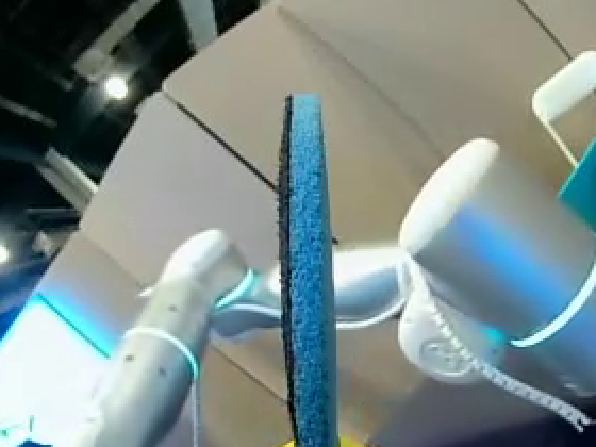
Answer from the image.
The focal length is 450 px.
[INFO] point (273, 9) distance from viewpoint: 1.83 metres
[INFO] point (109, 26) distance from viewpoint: 5.10 metres
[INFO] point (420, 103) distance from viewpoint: 1.91 metres
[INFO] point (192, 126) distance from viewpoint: 1.64 metres
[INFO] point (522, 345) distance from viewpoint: 0.26 metres
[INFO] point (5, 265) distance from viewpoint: 5.51 metres
